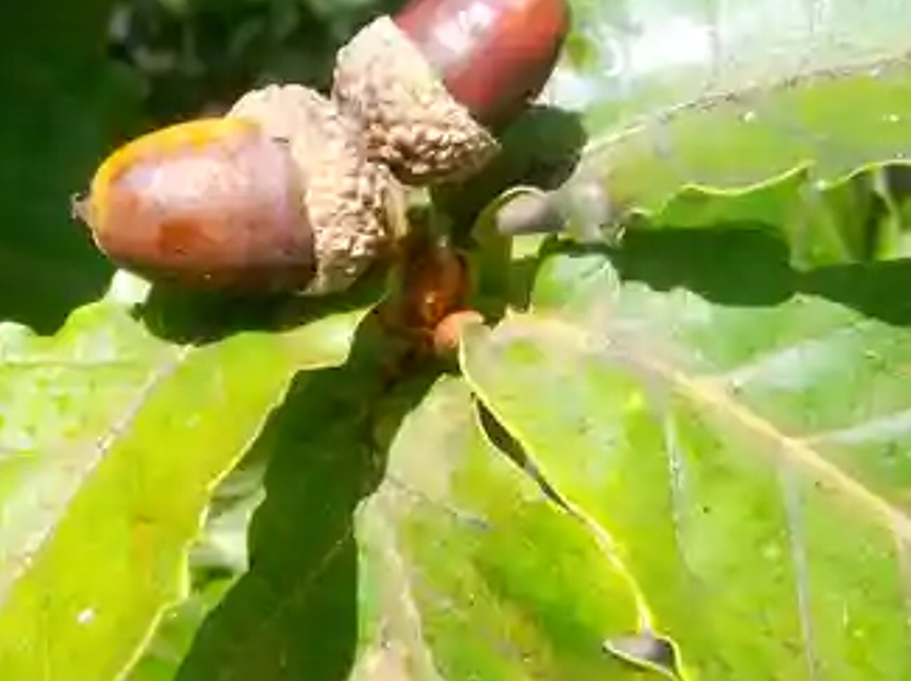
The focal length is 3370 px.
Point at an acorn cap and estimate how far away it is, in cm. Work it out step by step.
Location: (332, 183)
Opposite edges: (284, 88), (371, 264)
Size in the image = √((371 − 284)² + (264 − 88)²) = 196 px
True size ≈ 1.4 cm
Depth = focal length × true size / size in the image = 3370 × 1.4 / 196 = 24.1 cm
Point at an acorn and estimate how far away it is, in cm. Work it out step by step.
Location: (248, 200)
Opposite edges: (74, 208), (399, 194)
Size in the image = √((399 − 74)² + (208 − 194)²) = 325 px
True size ≈ 2.3 cm
Depth = focal length × true size / size in the image = 3370 × 2.3 / 325 = 23.8 cm
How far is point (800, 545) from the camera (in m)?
0.24
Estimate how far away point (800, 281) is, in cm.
25.0
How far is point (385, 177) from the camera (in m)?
0.24
